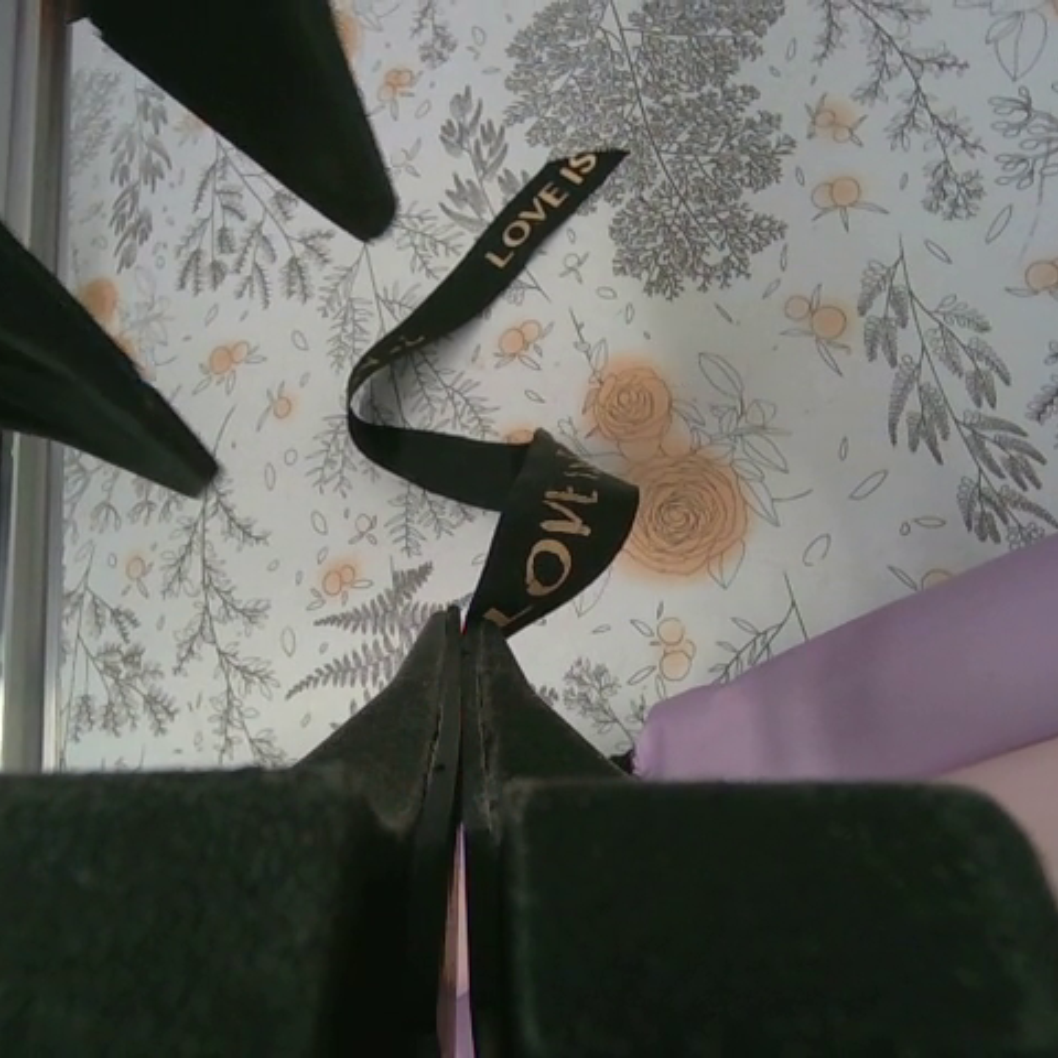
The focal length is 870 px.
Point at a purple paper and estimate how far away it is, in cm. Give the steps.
Location: (1048, 640)
Edges: (895, 604), (961, 765)
Span in the image = sqrt((961 - 895)^2 + (765 - 604)^2) = 174 px
Actual span ≈ 3.8 cm
Distance from the camera = focal length * actual span / span in the image = 870 * 3.8 / 174 = 19.0 cm
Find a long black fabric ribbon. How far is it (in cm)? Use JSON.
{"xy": [567, 512], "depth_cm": 15.8}
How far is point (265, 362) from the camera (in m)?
0.358
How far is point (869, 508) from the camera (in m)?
0.256
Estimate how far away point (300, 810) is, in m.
0.034
